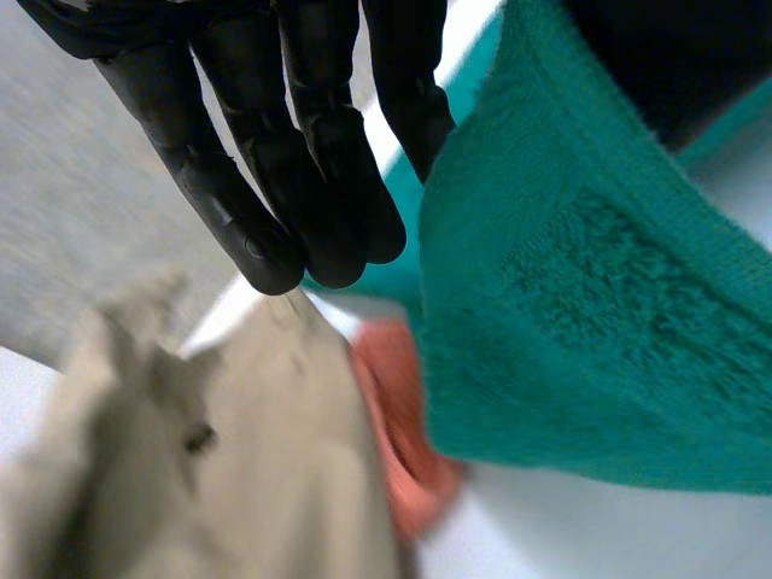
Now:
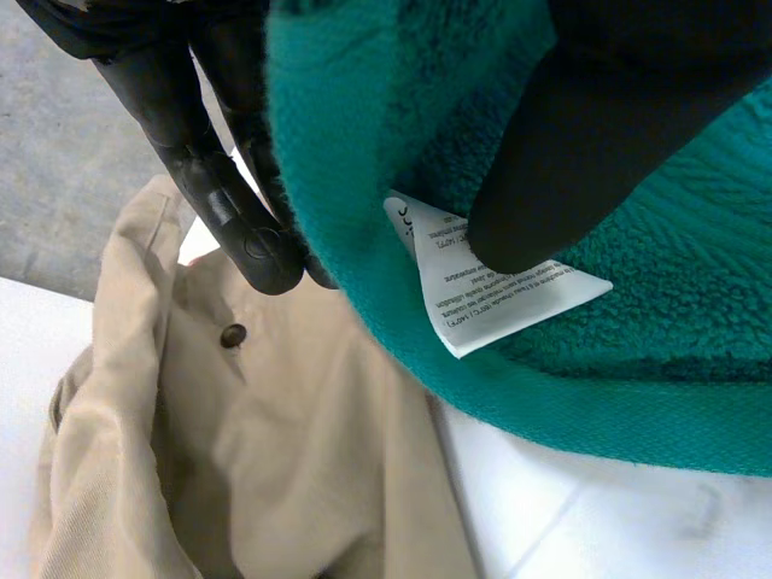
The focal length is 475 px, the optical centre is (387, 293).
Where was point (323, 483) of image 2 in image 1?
out of view
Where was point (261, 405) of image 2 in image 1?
[202, 531]
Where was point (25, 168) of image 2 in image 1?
[57, 246]
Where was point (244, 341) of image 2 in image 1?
[209, 447]
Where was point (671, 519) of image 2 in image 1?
out of view
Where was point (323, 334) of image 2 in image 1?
[289, 451]
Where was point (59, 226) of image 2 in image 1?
[75, 303]
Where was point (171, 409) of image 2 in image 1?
[91, 523]
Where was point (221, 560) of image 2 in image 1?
out of view
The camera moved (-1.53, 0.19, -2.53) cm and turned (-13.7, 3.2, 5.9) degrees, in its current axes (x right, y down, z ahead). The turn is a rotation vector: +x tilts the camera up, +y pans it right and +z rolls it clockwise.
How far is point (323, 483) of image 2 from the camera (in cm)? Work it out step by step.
Same point in image 1: out of view, so can't triangulate
Estimated depth ≈ 17.2 cm
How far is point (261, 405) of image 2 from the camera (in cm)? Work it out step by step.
Same point in image 1: (202, 531)
Lens distortion: small
With the camera's turn undone = (202, 531) rotated by (13.7, -3.2, -5.9) degrees = (207, 423)
Disparity in x = 207 - 261 = -54 px
Pixels from centre = 207 - 387 = -180 px
Depth = (focal length × move right - pixels from centre × move ahead) / disparity = (475 × (-1.53) - (-180) × (-2.53)) / (-54) = (-726.75 - 455.4) / (-54) = -1182.15 / (-54) = 21.9 cm
